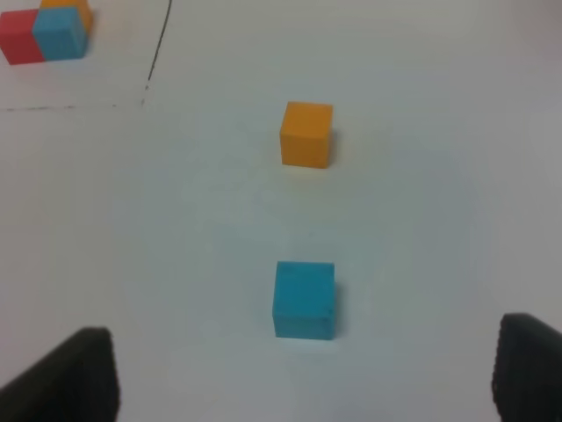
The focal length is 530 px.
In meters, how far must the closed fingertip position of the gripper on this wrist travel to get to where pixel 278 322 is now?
0.20

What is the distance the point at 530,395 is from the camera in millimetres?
104

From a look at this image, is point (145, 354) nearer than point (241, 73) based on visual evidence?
Yes

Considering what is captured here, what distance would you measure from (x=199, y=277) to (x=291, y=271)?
6.5 cm

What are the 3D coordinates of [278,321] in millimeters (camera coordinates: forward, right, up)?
(320, 0, -65)

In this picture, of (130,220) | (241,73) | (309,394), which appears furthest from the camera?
(241,73)

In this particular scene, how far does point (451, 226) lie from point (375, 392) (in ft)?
0.43

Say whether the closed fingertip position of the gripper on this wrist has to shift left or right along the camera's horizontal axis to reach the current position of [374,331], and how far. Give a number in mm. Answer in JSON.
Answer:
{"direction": "right", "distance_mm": 53}

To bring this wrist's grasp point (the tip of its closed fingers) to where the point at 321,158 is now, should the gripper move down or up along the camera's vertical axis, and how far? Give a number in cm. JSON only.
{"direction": "up", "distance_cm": 7.4}

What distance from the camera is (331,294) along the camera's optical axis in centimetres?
32.3

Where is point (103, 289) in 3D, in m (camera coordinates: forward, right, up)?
(0.354, -0.117, -0.050)

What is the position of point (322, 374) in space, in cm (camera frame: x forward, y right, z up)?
(31.0, 2.5, -9.3)

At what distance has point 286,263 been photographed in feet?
1.11

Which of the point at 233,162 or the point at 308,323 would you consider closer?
the point at 308,323

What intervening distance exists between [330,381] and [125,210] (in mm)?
195

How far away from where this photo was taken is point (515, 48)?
483mm

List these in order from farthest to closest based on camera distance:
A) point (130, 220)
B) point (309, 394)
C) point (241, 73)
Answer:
point (241, 73), point (130, 220), point (309, 394)

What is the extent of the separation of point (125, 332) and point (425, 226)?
0.696ft

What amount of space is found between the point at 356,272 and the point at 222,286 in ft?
0.29

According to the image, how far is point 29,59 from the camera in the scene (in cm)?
50.3

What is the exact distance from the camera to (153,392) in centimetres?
30.9

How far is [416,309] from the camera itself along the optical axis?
0.33 metres

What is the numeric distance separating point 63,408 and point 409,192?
328 millimetres

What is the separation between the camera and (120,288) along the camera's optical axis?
1.158 feet

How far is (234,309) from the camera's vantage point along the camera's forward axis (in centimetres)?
33.9

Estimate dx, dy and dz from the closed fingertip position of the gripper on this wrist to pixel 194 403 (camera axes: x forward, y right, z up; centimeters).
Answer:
(18.4, -5.3, -7.7)

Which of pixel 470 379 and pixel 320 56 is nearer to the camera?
pixel 470 379
